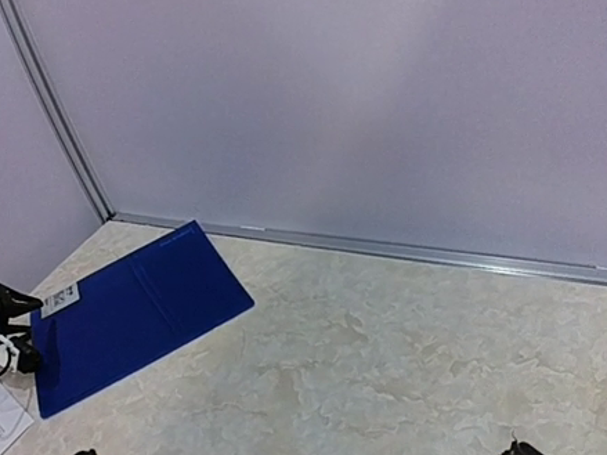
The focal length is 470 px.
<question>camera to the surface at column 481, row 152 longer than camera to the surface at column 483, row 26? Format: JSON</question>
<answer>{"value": true}</answer>
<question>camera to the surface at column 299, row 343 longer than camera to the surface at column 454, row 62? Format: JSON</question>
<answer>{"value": true}</answer>
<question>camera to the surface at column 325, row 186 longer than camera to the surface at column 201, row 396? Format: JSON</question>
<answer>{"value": true}</answer>
